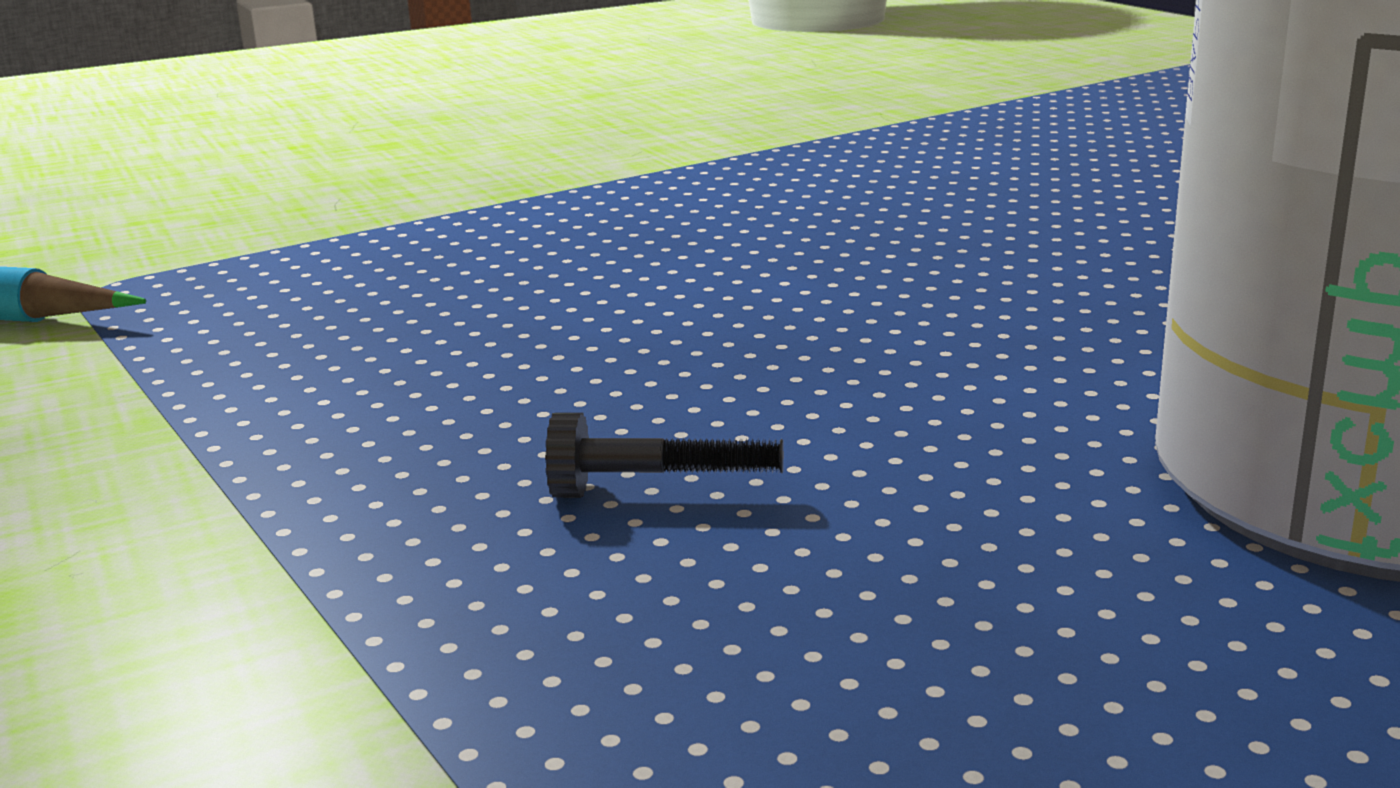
The estimated depth of the spot at (1168, 479) from the camera is 24.7 centimetres.
Between the spot at (1104, 359) and the bolt located at (642, 455), the one that comes first in depth is the bolt located at (642, 455).
The picture puts the spot at (1217, 482) at a depth of 22.6 centimetres.
The spot at (23, 729) lies at a distance from the bolt located at (642, 455) of about 10.0 centimetres.
The camera sees the spot at (966, 377) at a depth of 29.1 centimetres.
In this photo, of the spot at (342, 319) and the spot at (23, 729), the more distant one is the spot at (342, 319).
